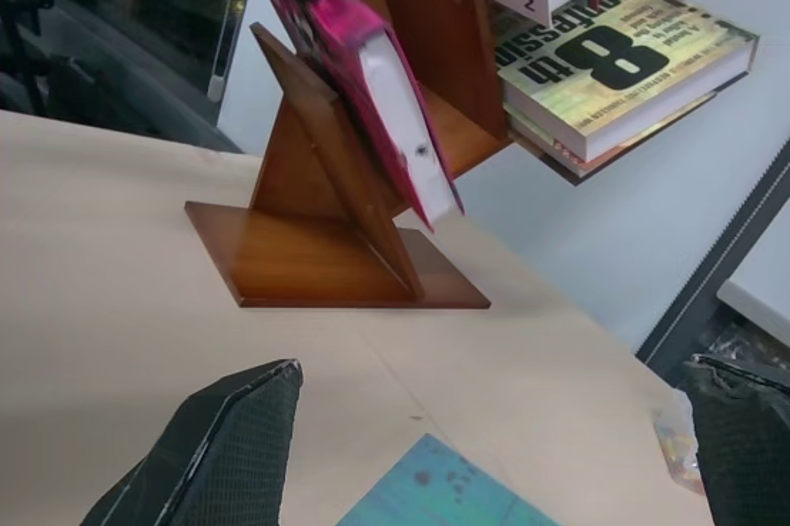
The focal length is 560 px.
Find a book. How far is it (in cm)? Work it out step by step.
Location: (601, 76)
Edge pixels: (514, 106), (690, 6)
Span in the image = sqrt((690 - 514)**2 + (106 - 6)**2) = 202 px
Real span ~ 17.1 cm
Distance from the camera = focal length * real span / span in the image = 560 * 17.1 / 202 = 47.4 cm
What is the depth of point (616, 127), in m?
0.418
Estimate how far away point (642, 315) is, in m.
0.873
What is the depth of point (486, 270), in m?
0.758
